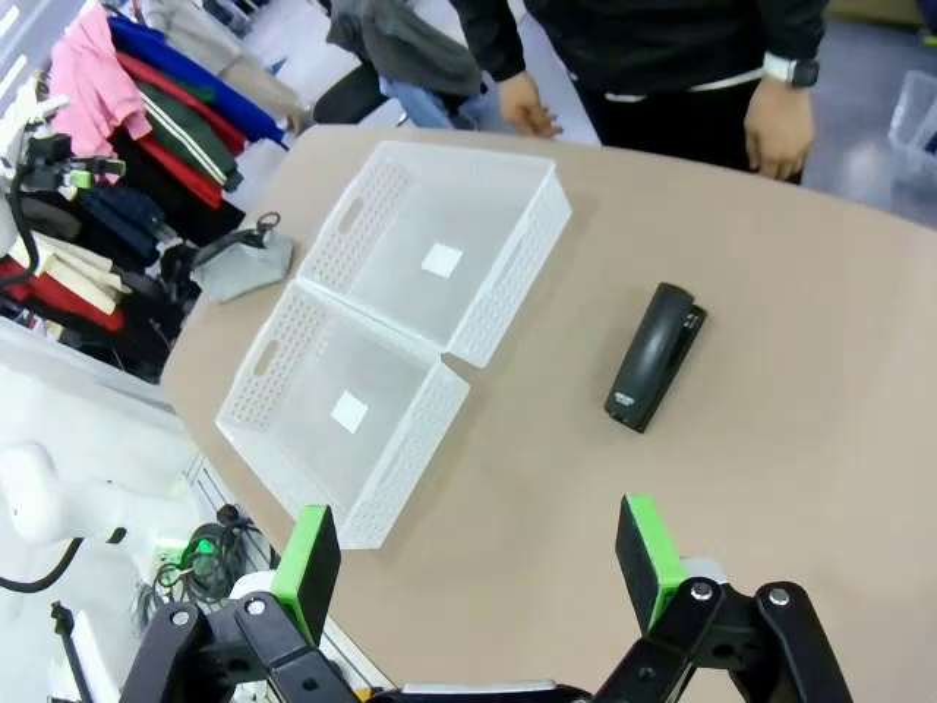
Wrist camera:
What's the depth to the black stapler? Use a full sentence. The estimated depth of the black stapler from the camera is 39.4 cm.
How much length does the black stapler have? Use a full sentence. Lengthwise, the black stapler comes in at around 11.5 cm.
